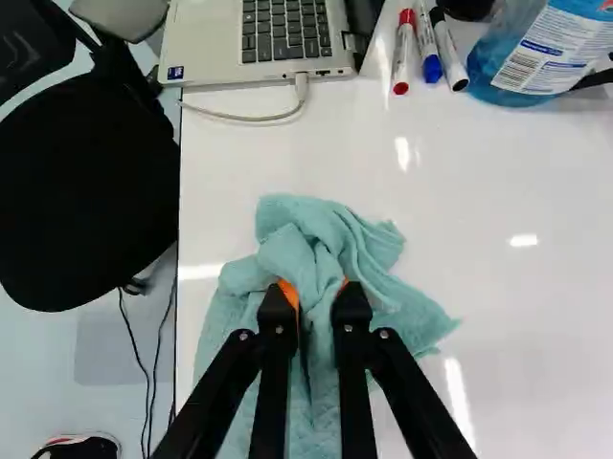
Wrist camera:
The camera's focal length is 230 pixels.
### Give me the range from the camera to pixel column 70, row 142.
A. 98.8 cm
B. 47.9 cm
B.

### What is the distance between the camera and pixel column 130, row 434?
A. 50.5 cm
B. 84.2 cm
B.

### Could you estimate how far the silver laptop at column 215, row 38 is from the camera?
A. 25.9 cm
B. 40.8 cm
A.

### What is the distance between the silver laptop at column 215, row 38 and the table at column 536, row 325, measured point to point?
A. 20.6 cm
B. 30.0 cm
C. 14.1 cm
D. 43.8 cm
D.

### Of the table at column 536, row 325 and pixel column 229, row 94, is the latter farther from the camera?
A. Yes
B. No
A.

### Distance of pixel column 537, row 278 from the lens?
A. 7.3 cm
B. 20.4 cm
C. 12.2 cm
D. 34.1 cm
B.

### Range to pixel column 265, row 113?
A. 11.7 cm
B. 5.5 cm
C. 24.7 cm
C.

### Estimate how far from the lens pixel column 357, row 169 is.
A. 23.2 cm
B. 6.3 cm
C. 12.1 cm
A.

